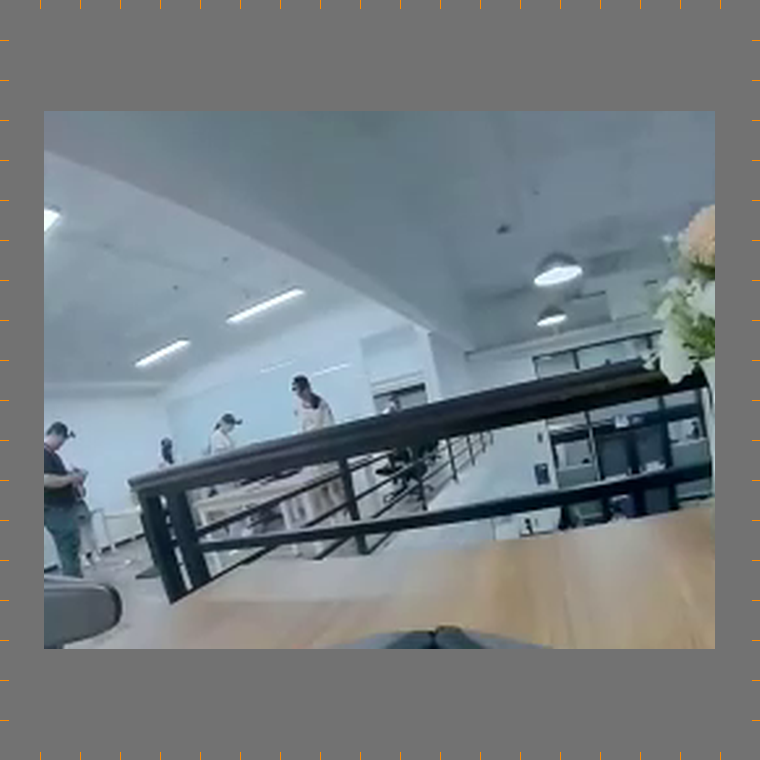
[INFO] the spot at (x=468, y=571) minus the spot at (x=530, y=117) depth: -250 centimeters.
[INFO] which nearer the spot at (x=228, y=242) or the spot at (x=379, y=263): The spot at (x=379, y=263).
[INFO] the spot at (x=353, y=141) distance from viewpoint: 295 centimeters.
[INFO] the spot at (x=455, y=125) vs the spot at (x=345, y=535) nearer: The spot at (x=345, y=535).
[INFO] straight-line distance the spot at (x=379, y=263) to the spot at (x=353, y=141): 100 centimeters.
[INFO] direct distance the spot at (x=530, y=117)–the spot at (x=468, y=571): 377 centimeters.
